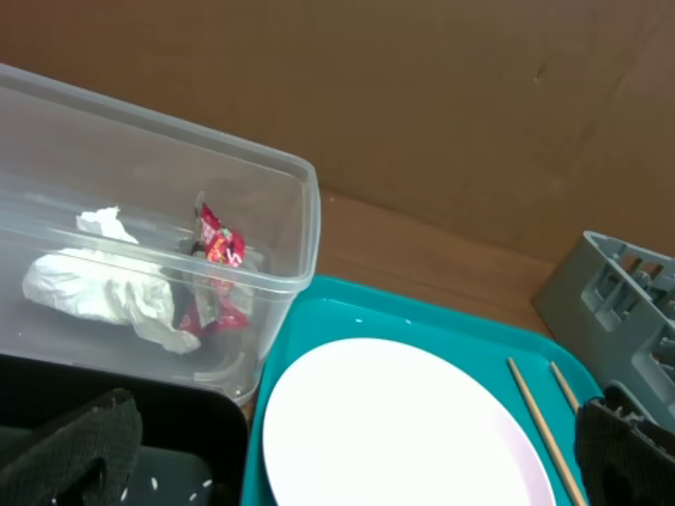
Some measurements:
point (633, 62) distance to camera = 0.524 m
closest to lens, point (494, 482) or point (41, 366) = point (41, 366)
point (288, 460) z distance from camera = 0.253 m
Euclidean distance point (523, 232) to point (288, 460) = 0.512 m
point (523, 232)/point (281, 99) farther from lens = point (523, 232)
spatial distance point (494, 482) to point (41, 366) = 0.267 m
